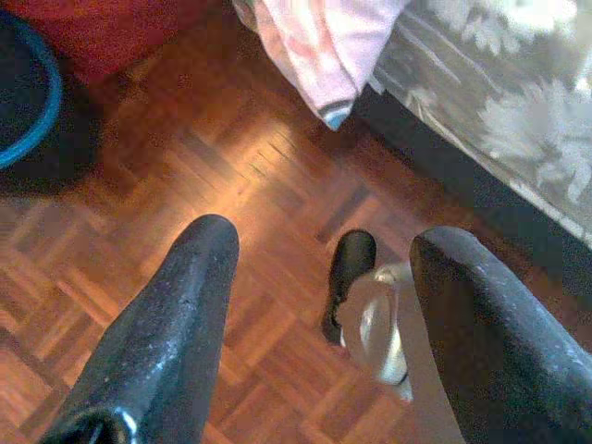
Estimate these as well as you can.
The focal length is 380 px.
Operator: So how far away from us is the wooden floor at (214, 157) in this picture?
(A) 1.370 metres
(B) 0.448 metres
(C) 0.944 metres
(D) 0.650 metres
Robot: D
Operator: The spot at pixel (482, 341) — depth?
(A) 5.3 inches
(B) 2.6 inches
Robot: B
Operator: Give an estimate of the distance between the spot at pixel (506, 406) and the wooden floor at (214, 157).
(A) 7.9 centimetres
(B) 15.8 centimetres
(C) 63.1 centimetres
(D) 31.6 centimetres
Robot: C
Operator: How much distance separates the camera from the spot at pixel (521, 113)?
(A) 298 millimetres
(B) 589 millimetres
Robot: A
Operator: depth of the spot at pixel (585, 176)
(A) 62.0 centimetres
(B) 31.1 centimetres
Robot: B
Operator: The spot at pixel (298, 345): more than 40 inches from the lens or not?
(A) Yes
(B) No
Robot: B
